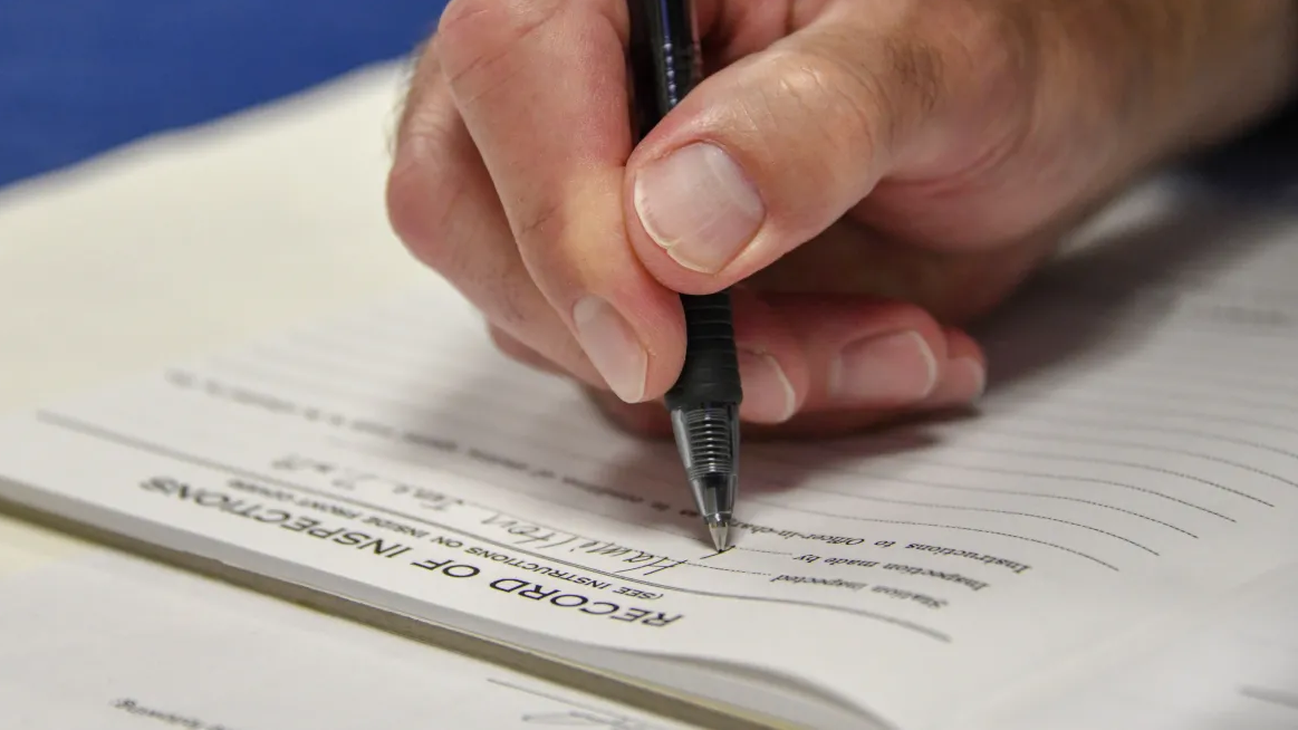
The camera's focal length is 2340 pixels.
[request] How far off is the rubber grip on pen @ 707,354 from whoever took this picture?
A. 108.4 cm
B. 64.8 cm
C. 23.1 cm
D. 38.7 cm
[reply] D
